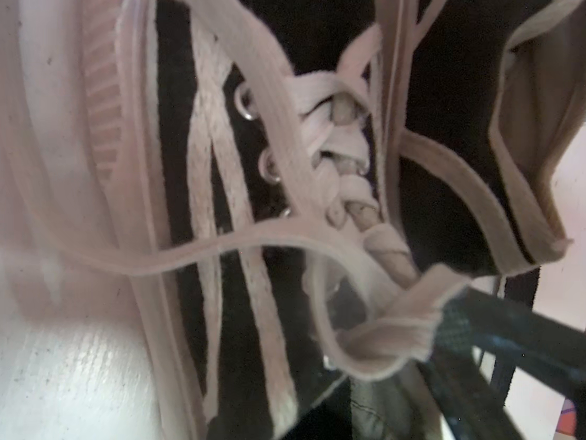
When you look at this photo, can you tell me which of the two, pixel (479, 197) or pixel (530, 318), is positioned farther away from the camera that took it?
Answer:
pixel (479, 197)
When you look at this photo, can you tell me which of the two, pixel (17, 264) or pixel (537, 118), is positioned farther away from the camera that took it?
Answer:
pixel (537, 118)
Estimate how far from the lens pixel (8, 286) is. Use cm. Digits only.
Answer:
8.8
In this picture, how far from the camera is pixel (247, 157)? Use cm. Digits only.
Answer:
8.9
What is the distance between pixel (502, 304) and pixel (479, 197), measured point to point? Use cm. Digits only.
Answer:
4.6
